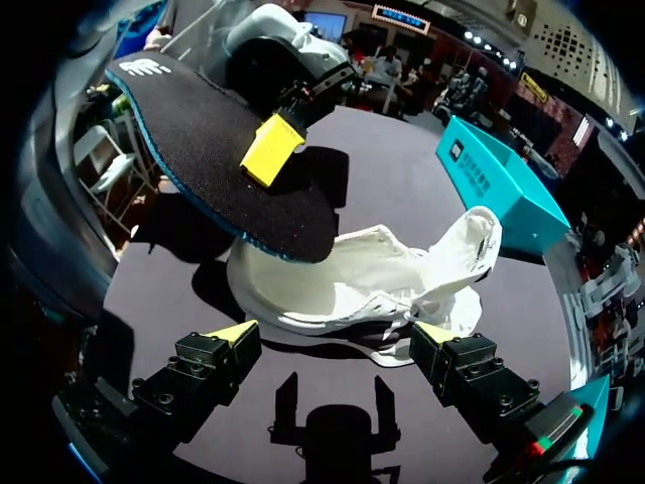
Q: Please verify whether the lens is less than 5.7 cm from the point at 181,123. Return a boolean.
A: false
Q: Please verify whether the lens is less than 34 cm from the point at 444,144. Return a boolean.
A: false
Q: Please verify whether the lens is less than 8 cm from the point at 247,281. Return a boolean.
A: false
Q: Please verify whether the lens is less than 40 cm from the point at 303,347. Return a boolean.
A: true
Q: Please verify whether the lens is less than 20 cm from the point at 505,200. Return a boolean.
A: false
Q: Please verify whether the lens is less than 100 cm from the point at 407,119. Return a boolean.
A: false
